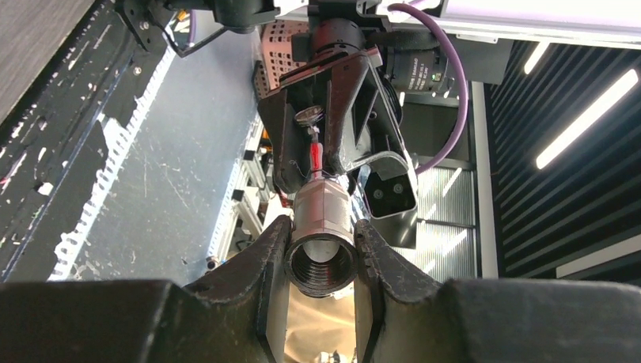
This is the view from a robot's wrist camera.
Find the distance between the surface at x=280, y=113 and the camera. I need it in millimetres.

201

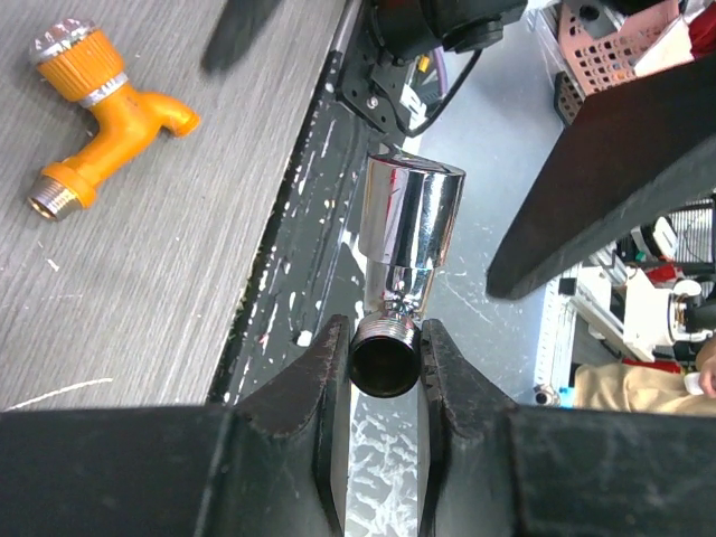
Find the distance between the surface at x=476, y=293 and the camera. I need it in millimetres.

569

